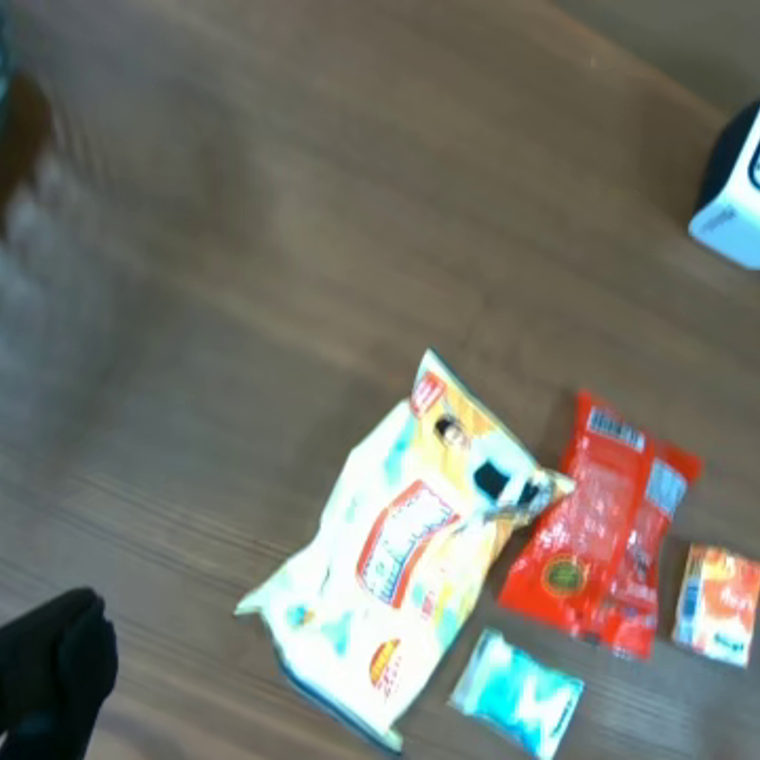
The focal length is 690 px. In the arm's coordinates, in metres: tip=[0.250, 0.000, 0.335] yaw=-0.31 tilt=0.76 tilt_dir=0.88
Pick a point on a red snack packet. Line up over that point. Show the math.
Red snack packet: at (579, 587)
Going straight down, the gripper lands at: (262, 562)
Gap right in the picture ≈ 0.204 m
Gap up in the picture ≈ -0.015 m
Picture right, in the arm's axes = (cos(yaw), sin(yaw)) = (cos(-0.31), sin(-0.31)) = (0.952, -0.305)
Picture up, in the arm's axes = (-sin(yaw), cos(yaw)) = (0.305, 0.952)
Move = gap right × picture right + gap up × picture up = 0.204 × (0.952, -0.305) + (-0.015) × (0.305, 0.952) = (0.190, -0.076) m
New position = tip + move = (0.250, 0.000) + (0.190, -0.076) = (0.440, -0.076) m
Distance to move = √(0.190² + (-0.076)²) = 0.205 m
Lined up before moving (within 0.02 m)? 0.205 ≥ 0.02, so no
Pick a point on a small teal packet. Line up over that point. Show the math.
Small teal packet: at (520, 695)
Going straight down, the gripper lands at: (262, 562)
Gap right in the picture ≈ 0.158 m
Gap up in the picture ≈ -0.078 m
Picture right, in the arm's axes = (cos(yaw), sin(yaw)) = (cos(-0.31), sin(-0.31)) = (0.952, -0.305)
Picture up, in the arm's axes = (-sin(yaw), cos(yaw)) = (0.305, 0.952)
Move = gap right × picture right + gap up × picture up = 0.158 × (0.952, -0.305) + (-0.078) × (0.305, 0.952) = (0.127, -0.122) m
New position = tip + move = (0.250, 0.000) + (0.127, -0.122) = (0.377, -0.122) m
Distance to move = √(0.127² + (-0.122)²) = 0.176 m
Lined up before moving (within 0.02 m)? 0.176 ≥ 0.02, so no
